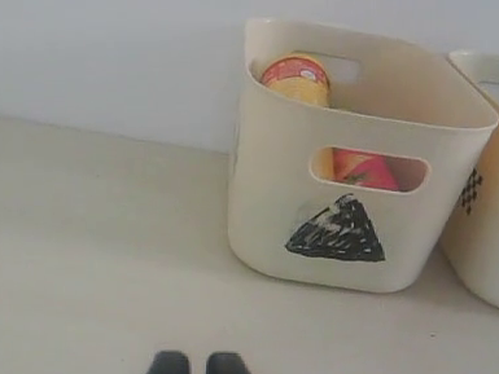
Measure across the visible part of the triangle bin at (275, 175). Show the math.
True size ≈ 16.5 cm
Edges: (235, 142), (468, 176)
Apparent size = √((468 − 235)² + (176 − 142)²) = 235 px
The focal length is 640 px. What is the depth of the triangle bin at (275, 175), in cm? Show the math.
Distance = focal length × true size / apparent size = 640 × 16.5 / 235 = 44.9 cm
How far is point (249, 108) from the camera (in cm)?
43.9
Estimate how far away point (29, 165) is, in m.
0.598
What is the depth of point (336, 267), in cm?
47.5
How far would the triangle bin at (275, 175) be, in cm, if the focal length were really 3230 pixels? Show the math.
Distance = focal length × true size / apparent size = 3230 × 16.5 / 235 = 226.8 cm
